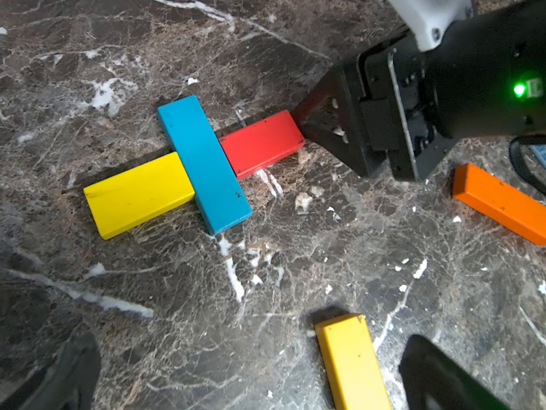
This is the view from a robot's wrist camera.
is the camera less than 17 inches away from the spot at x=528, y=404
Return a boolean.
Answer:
true
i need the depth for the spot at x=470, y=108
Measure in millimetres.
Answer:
150 millimetres or so.
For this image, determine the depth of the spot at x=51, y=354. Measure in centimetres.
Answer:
Around 16.4 centimetres.
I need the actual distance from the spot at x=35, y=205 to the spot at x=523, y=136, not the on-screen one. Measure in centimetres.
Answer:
Just about 26.5 centimetres.
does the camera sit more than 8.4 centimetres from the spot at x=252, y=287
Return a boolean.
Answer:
true
